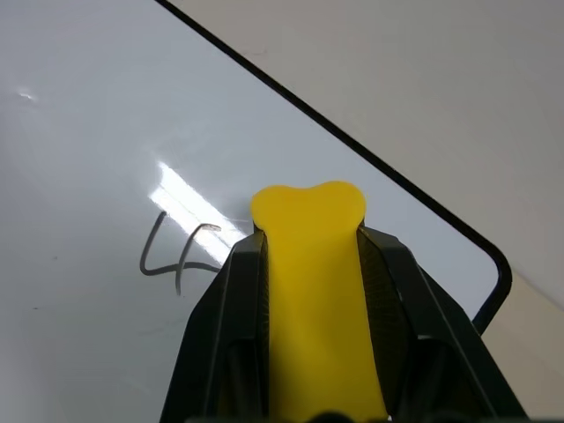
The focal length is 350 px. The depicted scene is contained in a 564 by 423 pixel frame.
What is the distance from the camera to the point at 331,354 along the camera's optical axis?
0.276ft

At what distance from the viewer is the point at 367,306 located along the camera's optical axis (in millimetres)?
89

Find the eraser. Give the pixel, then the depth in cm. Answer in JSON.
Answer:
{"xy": [308, 265], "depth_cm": 9.5}

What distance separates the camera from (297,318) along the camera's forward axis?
3.49 inches

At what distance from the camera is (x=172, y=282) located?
11.8 centimetres

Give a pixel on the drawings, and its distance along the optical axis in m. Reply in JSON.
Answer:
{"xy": [181, 256], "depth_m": 0.122}

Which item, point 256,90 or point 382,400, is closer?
point 382,400

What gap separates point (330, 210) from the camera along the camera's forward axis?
0.102 meters

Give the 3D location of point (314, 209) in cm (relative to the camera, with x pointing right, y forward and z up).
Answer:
(1.1, 10.2, 0.1)

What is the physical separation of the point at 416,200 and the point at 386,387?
0.079 meters

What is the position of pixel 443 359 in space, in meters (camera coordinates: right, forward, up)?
(0.030, 0.062, -0.027)

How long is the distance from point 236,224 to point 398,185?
0.064 metres

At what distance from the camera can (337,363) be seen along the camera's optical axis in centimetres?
8.3

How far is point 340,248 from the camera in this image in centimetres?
9.6

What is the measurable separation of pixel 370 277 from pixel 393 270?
1.4 centimetres

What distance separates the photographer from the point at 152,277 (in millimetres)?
119

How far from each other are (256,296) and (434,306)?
34mm

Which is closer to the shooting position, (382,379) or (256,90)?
(382,379)

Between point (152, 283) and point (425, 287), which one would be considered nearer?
point (425, 287)
